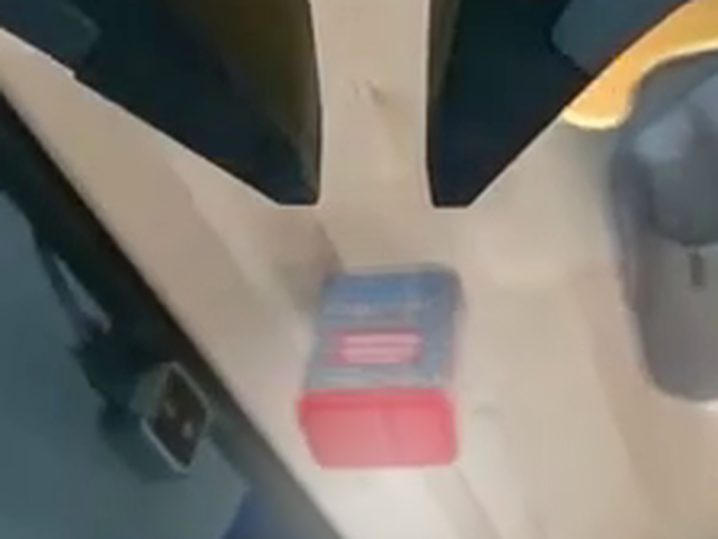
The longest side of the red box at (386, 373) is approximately ninety-three millimetres.
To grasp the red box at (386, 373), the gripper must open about sixty-three millimetres.
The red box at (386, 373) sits four hundred thirty-seven millimetres from the camera.
